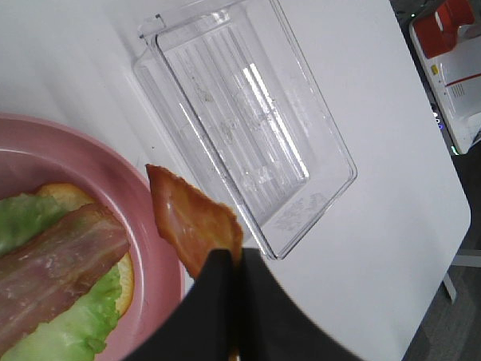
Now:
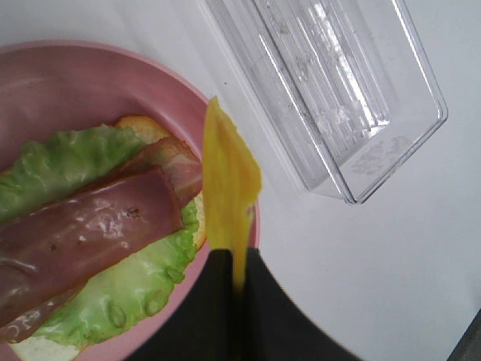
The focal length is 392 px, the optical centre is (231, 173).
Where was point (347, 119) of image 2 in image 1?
[269, 178]
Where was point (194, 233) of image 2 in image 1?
[116, 299]
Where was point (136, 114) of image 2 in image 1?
[59, 182]
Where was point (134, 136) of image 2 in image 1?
[55, 203]
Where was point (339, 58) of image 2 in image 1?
[261, 123]
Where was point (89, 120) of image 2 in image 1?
[9, 189]
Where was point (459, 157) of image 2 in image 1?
[374, 209]
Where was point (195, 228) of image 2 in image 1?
[117, 293]
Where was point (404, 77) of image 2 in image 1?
[319, 140]
